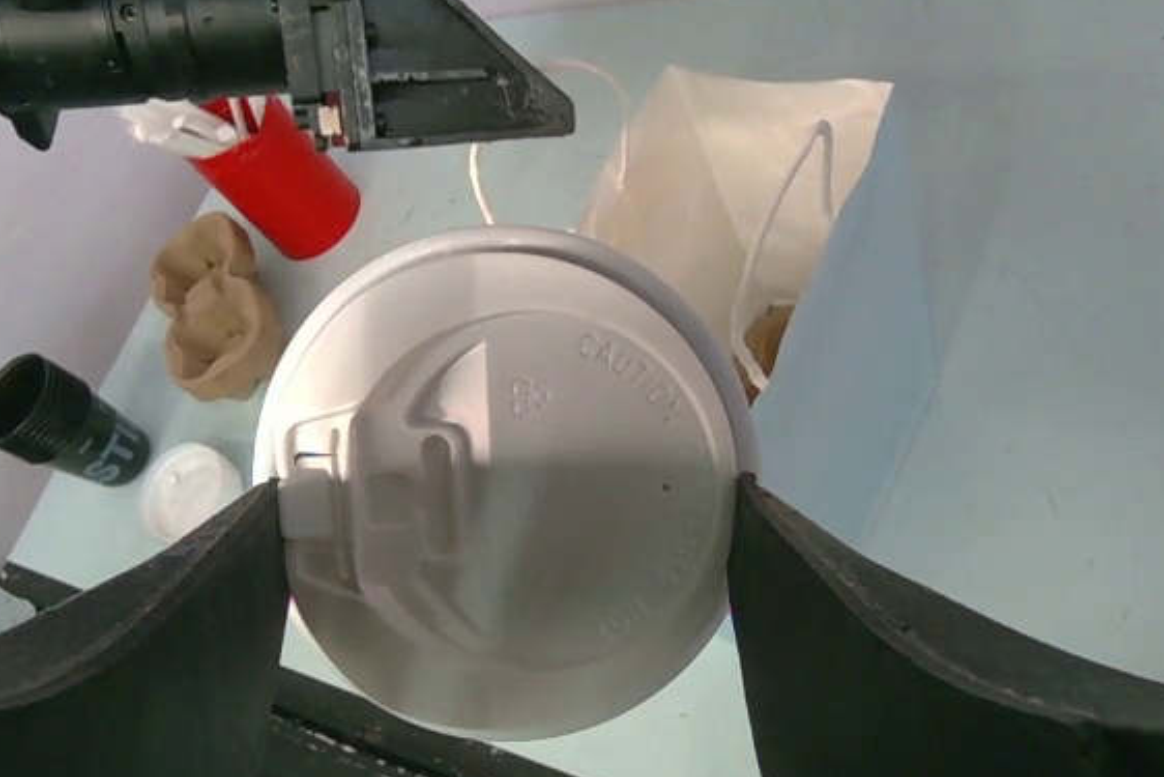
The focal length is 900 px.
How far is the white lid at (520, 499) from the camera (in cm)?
14.8
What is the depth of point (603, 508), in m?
0.144
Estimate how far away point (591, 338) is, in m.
0.143
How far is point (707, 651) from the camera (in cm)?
56.7
